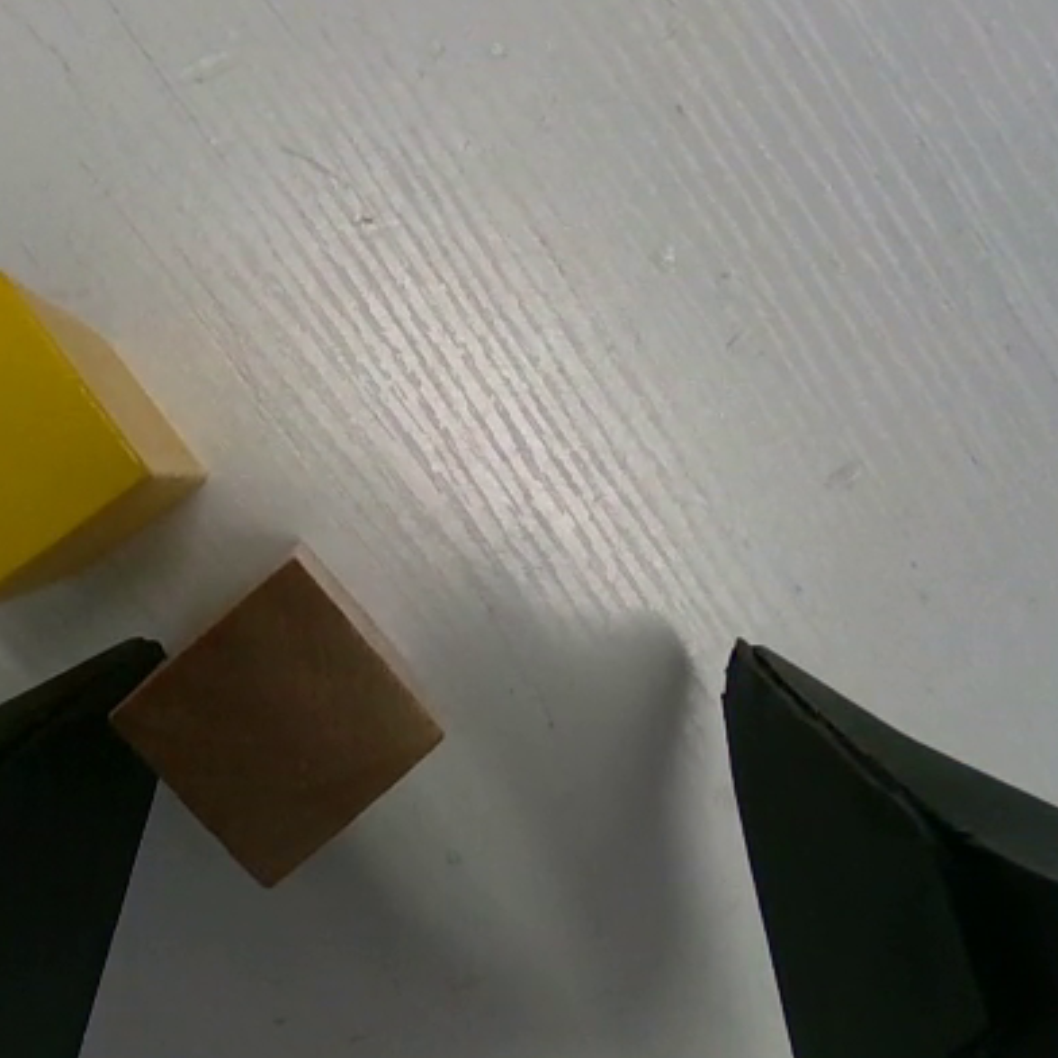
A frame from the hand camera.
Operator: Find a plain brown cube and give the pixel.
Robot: (284,711)
